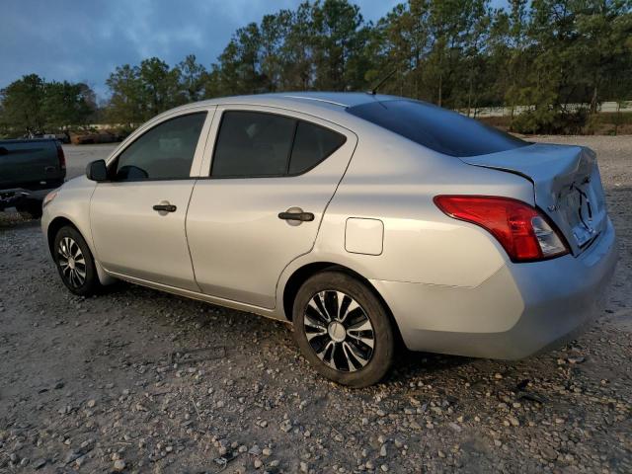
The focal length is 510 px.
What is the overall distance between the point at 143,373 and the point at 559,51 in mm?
31752

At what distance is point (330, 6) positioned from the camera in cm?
4444

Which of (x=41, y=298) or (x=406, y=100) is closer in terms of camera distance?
(x=406, y=100)

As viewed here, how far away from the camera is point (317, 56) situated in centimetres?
4397

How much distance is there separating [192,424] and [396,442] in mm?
1087

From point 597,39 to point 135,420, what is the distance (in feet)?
106

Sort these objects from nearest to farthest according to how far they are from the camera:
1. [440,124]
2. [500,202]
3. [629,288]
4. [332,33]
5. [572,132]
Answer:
[500,202] < [440,124] < [629,288] < [572,132] < [332,33]

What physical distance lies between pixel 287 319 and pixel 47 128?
58.7 m

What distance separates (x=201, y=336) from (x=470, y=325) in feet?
6.97

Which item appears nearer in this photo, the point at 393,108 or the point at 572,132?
the point at 393,108

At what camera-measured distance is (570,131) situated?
96.4 feet

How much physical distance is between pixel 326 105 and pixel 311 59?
43573 mm

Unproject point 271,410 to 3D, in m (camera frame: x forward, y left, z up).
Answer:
(2.83, 0.25, -0.97)

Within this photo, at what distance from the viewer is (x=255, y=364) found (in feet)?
11.0

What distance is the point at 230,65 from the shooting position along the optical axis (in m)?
47.5

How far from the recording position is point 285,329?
12.8 ft

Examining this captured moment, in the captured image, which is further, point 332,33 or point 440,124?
point 332,33

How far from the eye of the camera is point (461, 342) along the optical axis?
254 cm

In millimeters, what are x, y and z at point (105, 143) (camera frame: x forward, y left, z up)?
(43969, 18265, 8084)

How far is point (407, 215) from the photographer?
2512 mm

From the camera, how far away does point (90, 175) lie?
4.10 m

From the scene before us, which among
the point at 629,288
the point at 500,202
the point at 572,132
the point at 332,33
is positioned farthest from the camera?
the point at 332,33

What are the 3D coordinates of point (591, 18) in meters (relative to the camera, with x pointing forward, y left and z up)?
(27.53, -14.92, 11.87)
